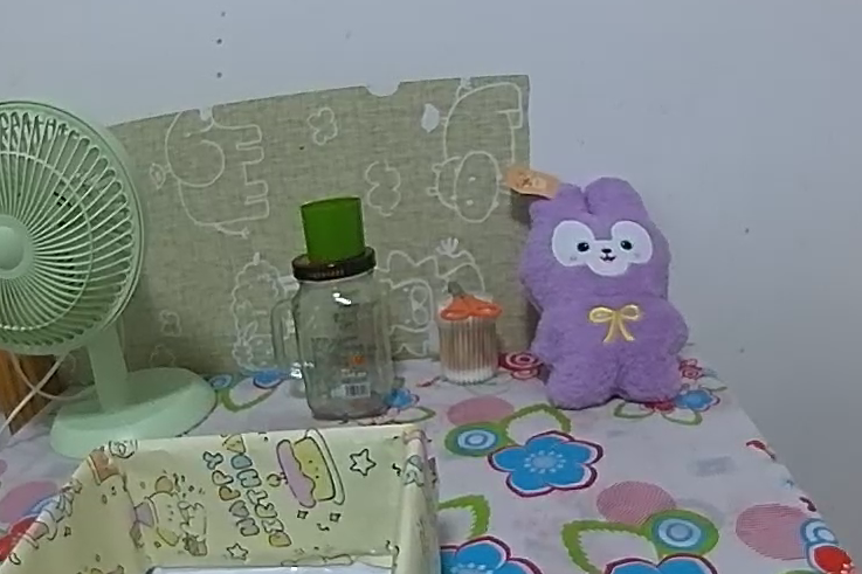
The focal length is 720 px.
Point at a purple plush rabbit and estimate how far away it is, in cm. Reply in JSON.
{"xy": [594, 265], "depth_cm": 61.2}
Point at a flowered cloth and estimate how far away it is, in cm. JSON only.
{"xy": [621, 551], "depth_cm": 42.8}
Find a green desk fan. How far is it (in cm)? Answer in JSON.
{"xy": [29, 218], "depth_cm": 45.9}
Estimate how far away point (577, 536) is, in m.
0.45
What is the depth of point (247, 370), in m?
0.76
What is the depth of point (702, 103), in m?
0.66
